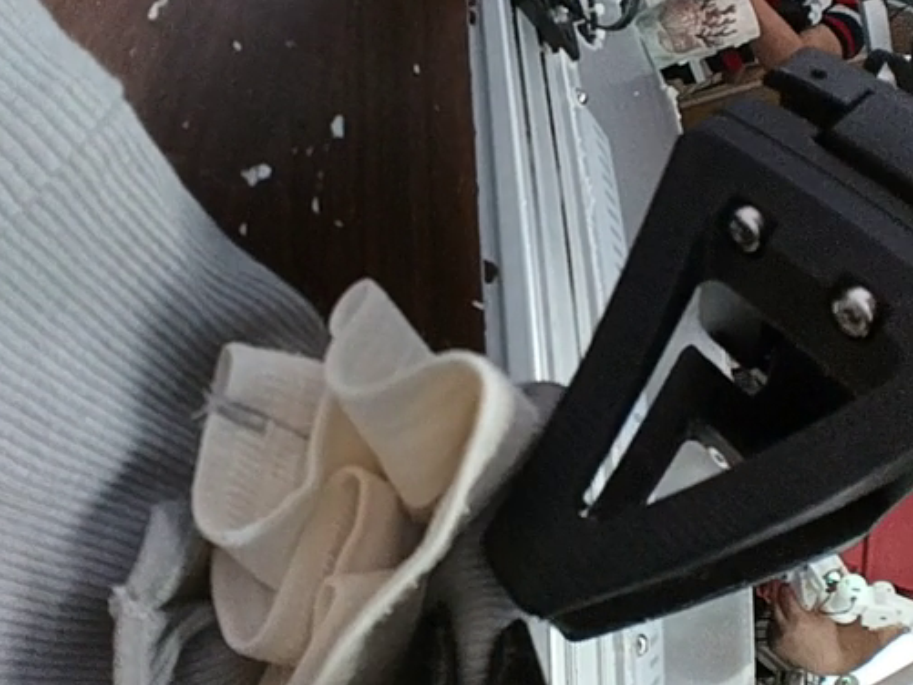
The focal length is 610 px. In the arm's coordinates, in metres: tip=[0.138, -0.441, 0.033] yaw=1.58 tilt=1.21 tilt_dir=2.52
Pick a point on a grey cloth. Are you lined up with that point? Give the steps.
Grey cloth: at (55, 294)
Going straight down, the gripper lands at: (344, 632)
Error right in the picture ≈ -0.068 m
Error up in the picture ≈ 0.045 m
Picture right, in the arm's axes = (cos(yaw), sin(yaw)) = (cos(1.58), sin(1.58)) = (-0.009, 1.000)
Picture up, in the arm's axes = (-sin(yaw), cos(yaw)) = (-1.000, -0.009)
Move = error right × picture right + error up × picture up = -0.068 × (-0.009, 1.000) + 0.045 × (-1.000, -0.009) = (-0.044, -0.068) m
New position = tip + move = (0.138, -0.441) + (-0.044, -0.068) = (0.094, -0.509) m
Distance to move = √((-0.044)² + (-0.068)²) = 0.081 m
Lined up (within 0.02 m)? 0.081 ≥ 0.02, so no
